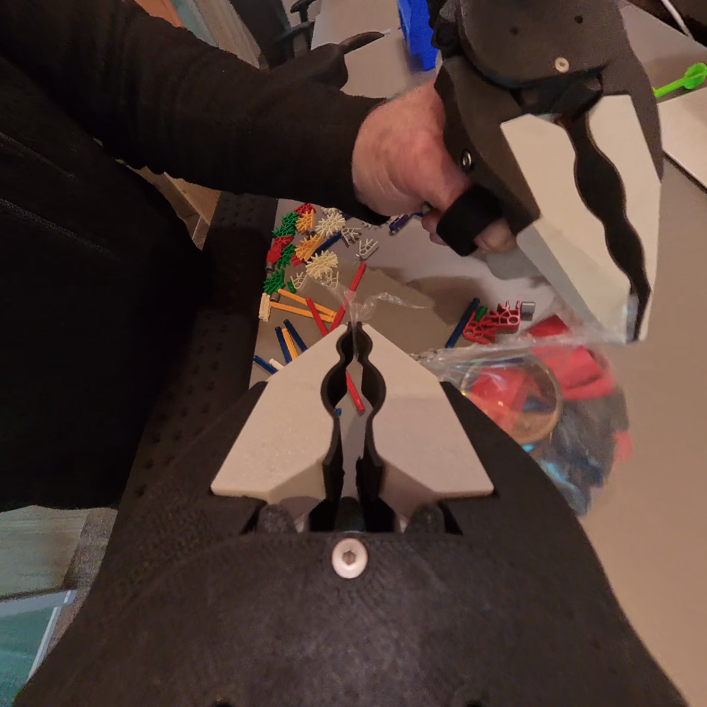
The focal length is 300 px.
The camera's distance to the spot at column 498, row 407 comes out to 135mm.
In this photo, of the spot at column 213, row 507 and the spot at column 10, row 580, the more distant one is the spot at column 10, row 580.
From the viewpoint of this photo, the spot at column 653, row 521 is 157mm away.
